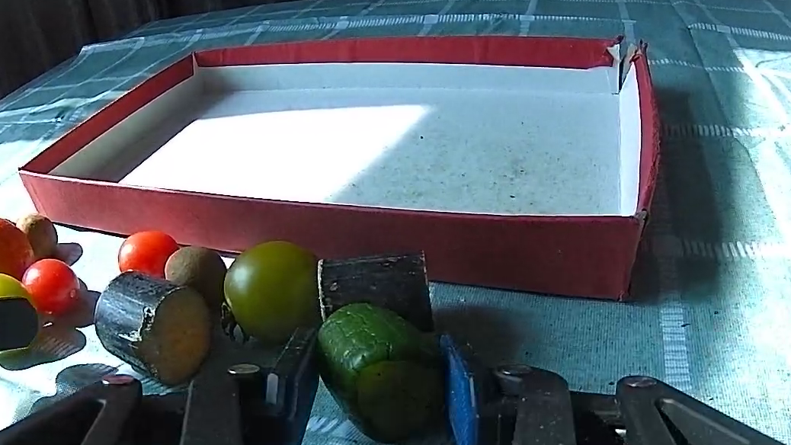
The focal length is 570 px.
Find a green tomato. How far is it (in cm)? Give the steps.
Pixel: (271, 281)
Edge pixels: (268, 242), (273, 343)
Apparent size = √((273 - 268)² + (343 - 242)²) = 101 px
True size ≈ 3.4 cm
Depth = focal length × true size / apparent size = 570 × 3.4 / 101 = 19.2 cm
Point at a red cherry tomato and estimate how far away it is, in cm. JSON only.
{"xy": [51, 284], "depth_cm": 21.4}
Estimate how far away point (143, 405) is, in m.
0.084
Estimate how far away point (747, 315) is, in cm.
16.2
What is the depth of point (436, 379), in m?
0.126
